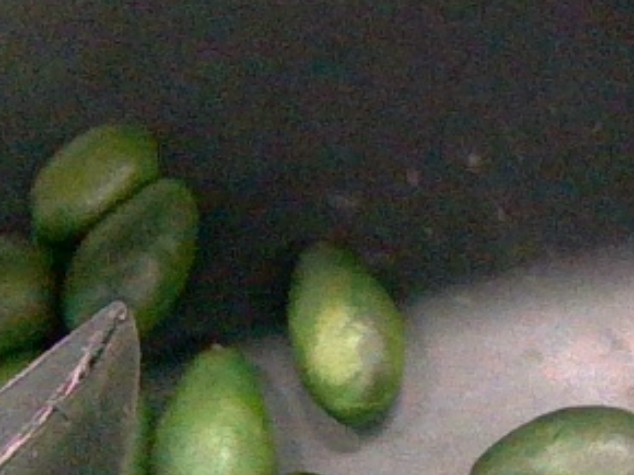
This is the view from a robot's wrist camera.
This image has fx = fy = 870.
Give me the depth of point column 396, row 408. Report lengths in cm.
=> Point column 396, row 408 appears at a camera distance of 45.9 cm.
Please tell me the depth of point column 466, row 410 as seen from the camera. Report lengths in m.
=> Relative to the camera, point column 466, row 410 sits at a depth of 0.453 m.
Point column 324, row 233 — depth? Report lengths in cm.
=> The camera is separated from point column 324, row 233 by 50.8 cm.
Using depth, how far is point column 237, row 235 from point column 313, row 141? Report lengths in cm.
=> The Euclidean distance from point column 237, row 235 to point column 313, row 141 measures 7.5 cm.
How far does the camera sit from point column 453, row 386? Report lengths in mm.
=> In this image, the depth of point column 453, row 386 is roughly 459 mm.
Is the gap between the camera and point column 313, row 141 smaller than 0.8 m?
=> Yes
